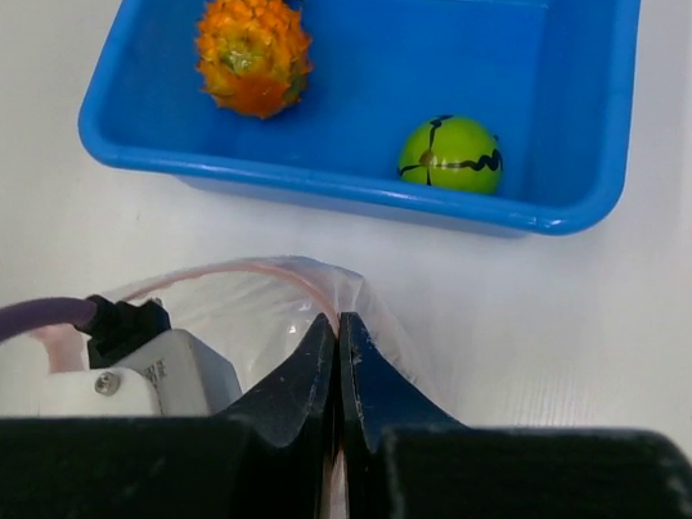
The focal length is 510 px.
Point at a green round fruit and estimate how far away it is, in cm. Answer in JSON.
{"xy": [449, 153], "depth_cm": 37.3}
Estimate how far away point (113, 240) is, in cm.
49.2
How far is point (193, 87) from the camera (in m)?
0.475
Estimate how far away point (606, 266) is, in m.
0.419
